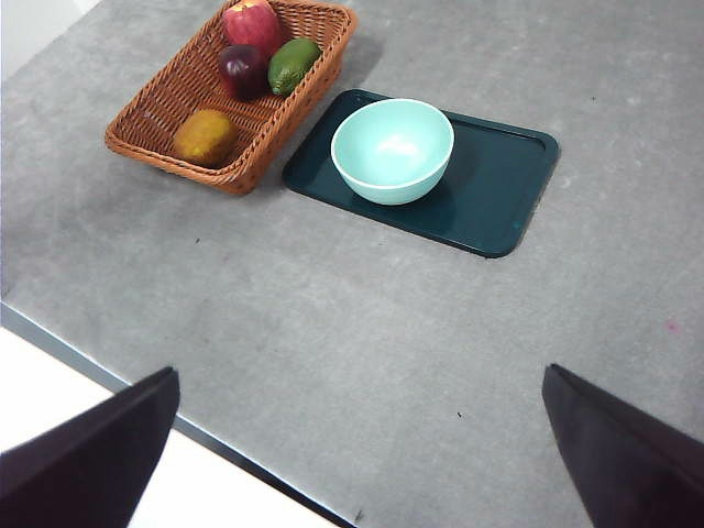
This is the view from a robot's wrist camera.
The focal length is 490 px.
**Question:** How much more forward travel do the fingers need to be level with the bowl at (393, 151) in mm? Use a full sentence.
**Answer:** The bowl lies ahead of the gripper tips, along the gripper axis, by 435 millimeters.

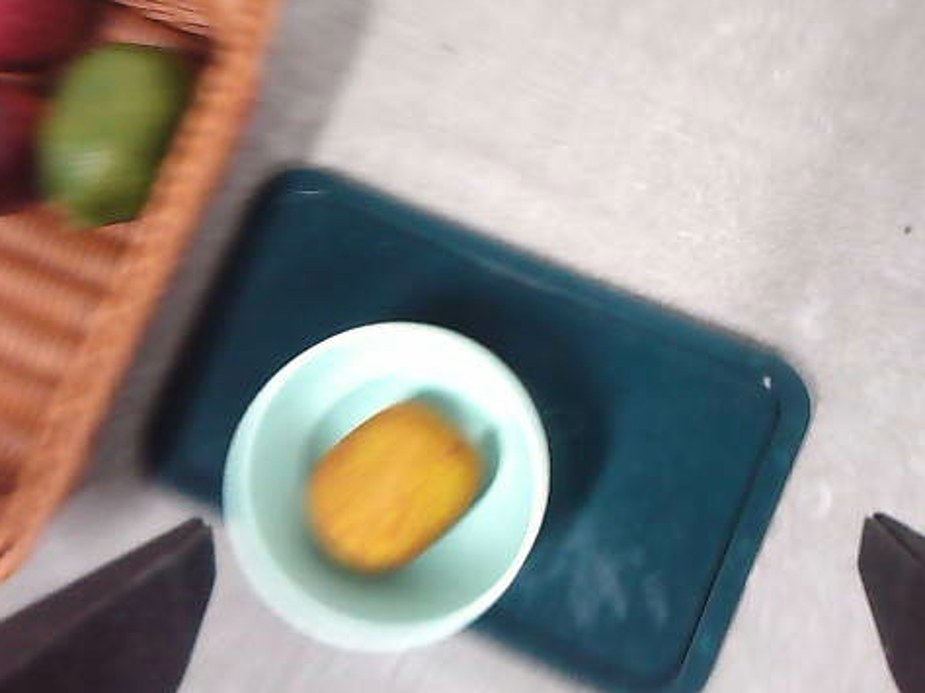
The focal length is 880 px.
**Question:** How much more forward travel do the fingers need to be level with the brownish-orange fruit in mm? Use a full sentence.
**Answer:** The brownish-orange fruit lies ahead of the gripper tips, along the gripper axis, by 197 millimeters.

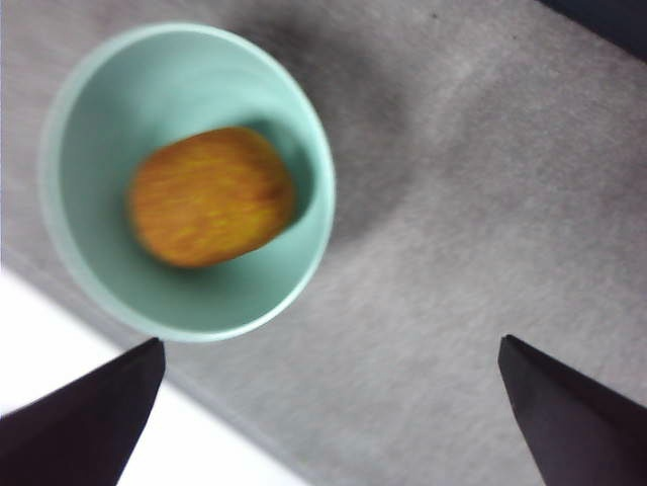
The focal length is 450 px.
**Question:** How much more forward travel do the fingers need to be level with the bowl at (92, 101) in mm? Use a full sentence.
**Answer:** The bowl at (92, 101) lies ahead of the gripper tips, along the gripper axis, by 92 millimeters.

